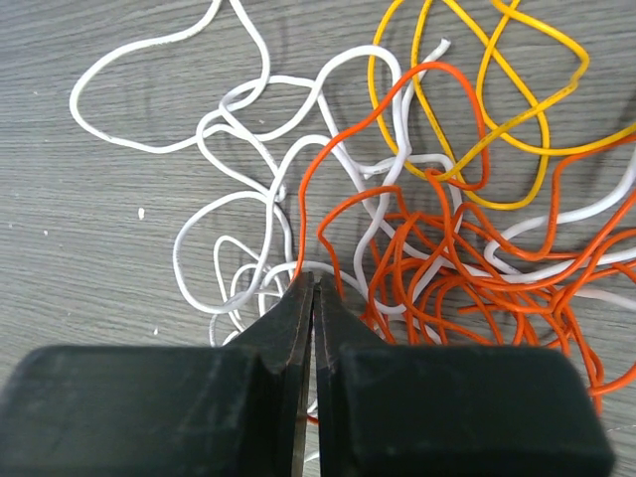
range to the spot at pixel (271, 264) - 16.6 centimeters
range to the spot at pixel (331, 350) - 7.9 centimeters
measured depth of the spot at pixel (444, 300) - 13.9 centimeters
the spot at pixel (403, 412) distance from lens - 3.2 centimeters
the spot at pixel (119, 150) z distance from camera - 19.1 centimeters
